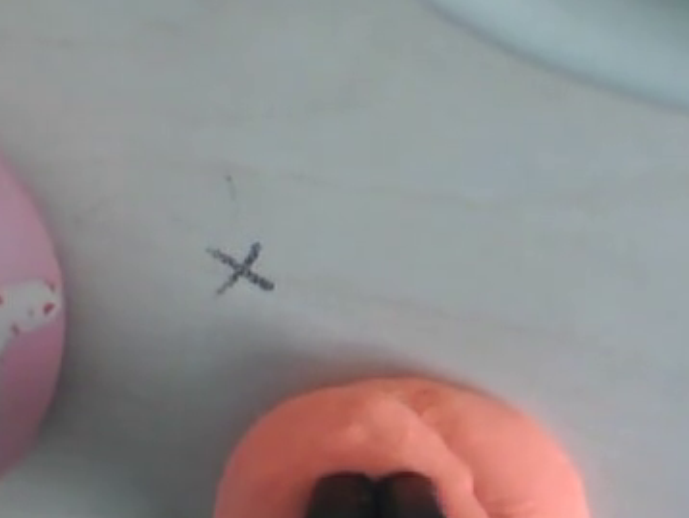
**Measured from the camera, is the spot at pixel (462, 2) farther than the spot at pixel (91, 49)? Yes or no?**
no

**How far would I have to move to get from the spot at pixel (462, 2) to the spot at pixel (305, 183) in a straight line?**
about 6.0 cm

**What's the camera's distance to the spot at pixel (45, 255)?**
about 12.8 cm

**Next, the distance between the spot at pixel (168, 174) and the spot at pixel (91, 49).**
about 1.9 cm

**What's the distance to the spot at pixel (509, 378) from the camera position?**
about 12.6 cm

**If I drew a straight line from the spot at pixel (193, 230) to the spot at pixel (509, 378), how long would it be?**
about 4.7 cm

